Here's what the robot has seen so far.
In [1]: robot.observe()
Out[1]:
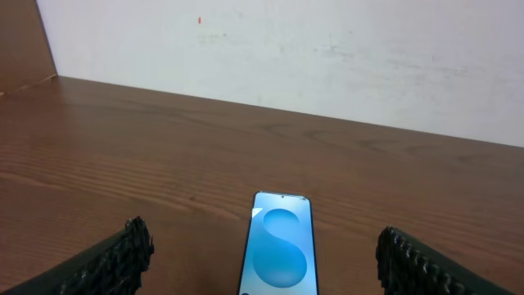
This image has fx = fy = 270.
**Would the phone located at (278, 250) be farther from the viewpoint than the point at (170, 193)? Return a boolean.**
false

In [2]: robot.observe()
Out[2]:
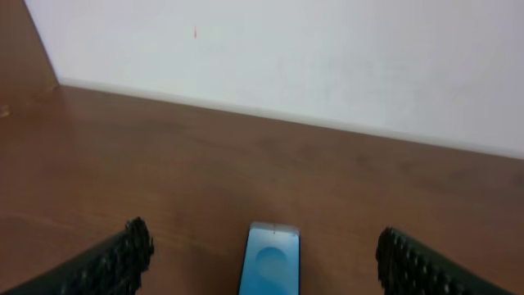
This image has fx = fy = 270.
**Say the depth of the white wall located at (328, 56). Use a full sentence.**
From the lens, the white wall located at (328, 56) is about 52.8 cm away.

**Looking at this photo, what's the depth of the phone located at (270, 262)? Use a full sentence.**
The z-distance from the camera to the phone located at (270, 262) is 34.7 cm.

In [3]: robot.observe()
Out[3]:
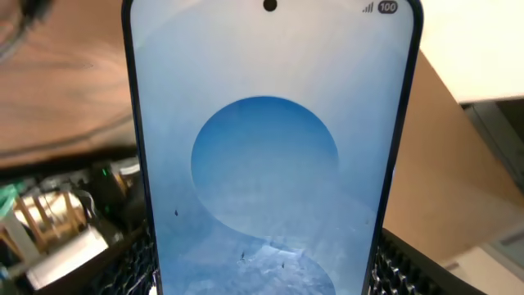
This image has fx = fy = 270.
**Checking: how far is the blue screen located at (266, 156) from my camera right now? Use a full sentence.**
The blue screen located at (266, 156) has a depth from the camera of 7.7 cm.

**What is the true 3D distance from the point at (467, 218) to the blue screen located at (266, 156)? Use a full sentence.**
The real-world distance between the point at (467, 218) and the blue screen located at (266, 156) is approximately 99.3 cm.

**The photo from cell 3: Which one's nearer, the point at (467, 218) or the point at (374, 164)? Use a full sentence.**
Measured from the camera, the closer of the point at (467, 218) and the point at (374, 164) is the point at (374, 164).

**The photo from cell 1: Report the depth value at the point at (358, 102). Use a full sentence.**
Measured from the camera, the point at (358, 102) is 59.6 cm away.

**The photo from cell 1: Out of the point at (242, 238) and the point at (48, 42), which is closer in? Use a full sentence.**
Measured from the camera, the closer of the point at (242, 238) and the point at (48, 42) is the point at (242, 238).

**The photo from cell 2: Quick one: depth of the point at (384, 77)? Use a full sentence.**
Along the camera's viewing axis, the point at (384, 77) is 54.1 cm out.

